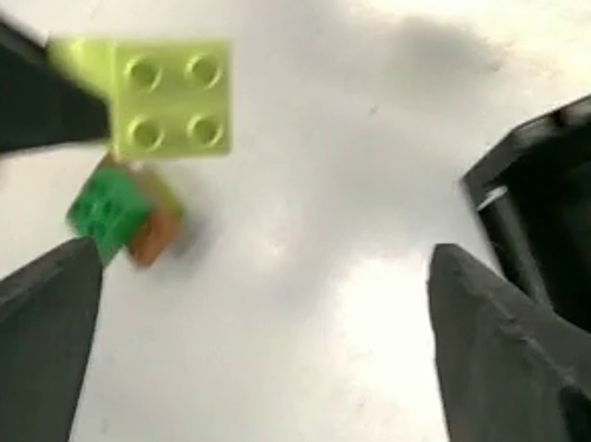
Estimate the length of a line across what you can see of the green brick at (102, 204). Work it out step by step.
Physical span ≈ 3.7 cm
Endpoints: (84, 186), (131, 234)
Span in the image = √((131 − 84)² + (234 − 186)²) = 67 px
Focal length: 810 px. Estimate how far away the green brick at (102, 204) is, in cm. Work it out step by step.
Depth = focal length × physical span ÷ span in the image = 810 × 3.7 ÷ 67 = 44.7 cm
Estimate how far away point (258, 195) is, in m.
0.427
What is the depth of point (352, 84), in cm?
40.1
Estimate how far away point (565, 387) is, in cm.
8.0
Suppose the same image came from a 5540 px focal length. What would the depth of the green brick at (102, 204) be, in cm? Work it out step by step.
Depth = focal length × physical span ÷ span in the image = 5540 × 3.7 ÷ 67 = 305.9 cm
